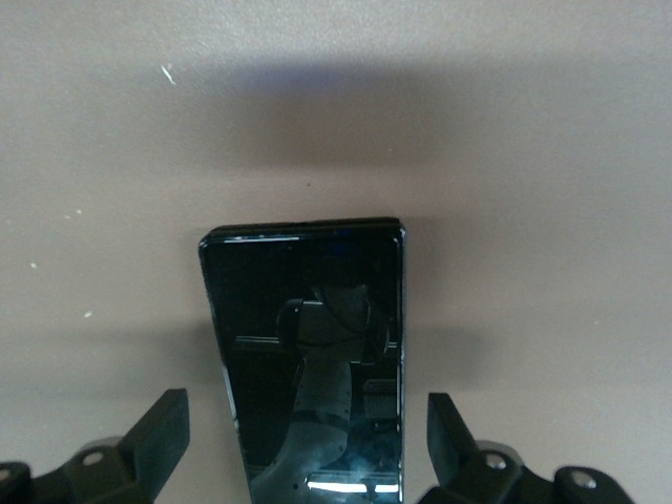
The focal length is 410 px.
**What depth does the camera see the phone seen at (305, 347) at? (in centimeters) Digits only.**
15

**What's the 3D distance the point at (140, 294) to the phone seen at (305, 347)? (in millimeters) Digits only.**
66

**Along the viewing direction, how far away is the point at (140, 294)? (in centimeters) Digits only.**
15

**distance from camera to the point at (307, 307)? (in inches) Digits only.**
6

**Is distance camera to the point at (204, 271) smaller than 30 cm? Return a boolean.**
true

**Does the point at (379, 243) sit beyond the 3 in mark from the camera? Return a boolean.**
true

